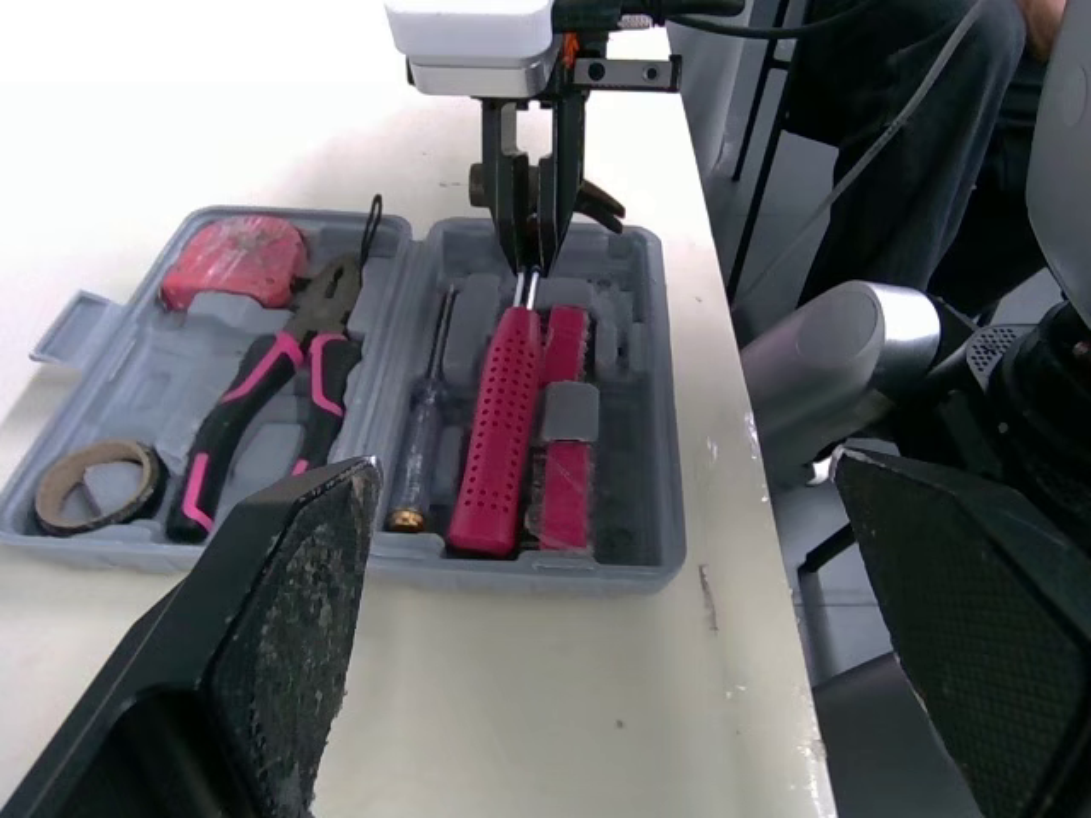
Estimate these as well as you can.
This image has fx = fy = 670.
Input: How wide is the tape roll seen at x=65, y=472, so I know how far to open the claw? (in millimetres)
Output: Looks like 44 millimetres.
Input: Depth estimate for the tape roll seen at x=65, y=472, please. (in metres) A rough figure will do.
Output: It's roughly 0.24 metres from the lens.
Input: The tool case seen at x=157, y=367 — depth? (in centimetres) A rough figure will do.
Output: 28 centimetres.
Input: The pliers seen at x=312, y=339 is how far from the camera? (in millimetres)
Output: The depth is 278 millimetres.
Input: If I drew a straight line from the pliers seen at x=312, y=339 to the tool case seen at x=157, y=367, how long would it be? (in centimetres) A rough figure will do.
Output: approx 7 centimetres
